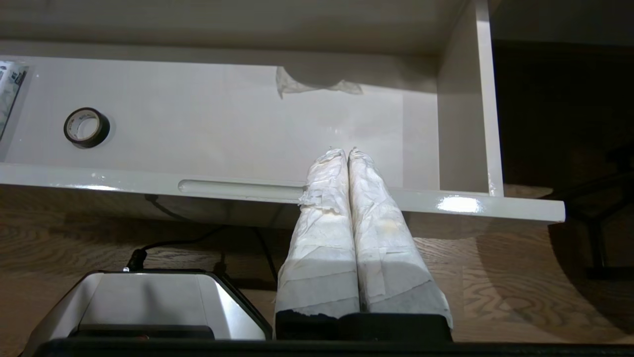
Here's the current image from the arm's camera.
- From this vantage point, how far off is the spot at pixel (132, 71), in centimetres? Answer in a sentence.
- The spot at pixel (132, 71) lies at roughly 52.7 centimetres from the camera.
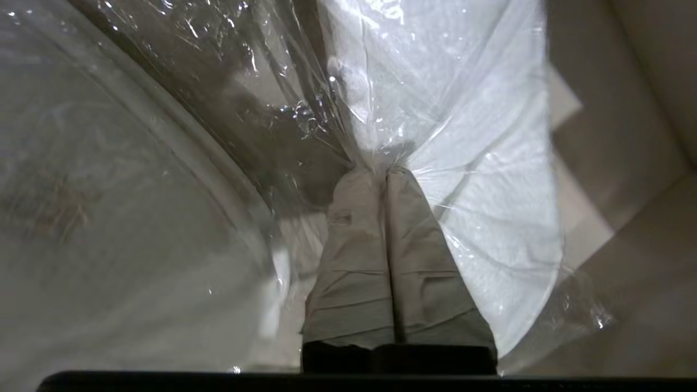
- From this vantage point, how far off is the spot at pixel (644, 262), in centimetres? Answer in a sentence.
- The spot at pixel (644, 262) lies at roughly 26.1 centimetres from the camera.
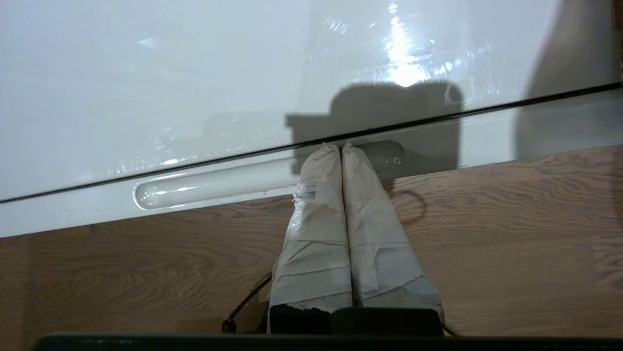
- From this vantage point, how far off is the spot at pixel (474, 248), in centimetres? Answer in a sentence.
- The spot at pixel (474, 248) lies at roughly 67.3 centimetres from the camera.
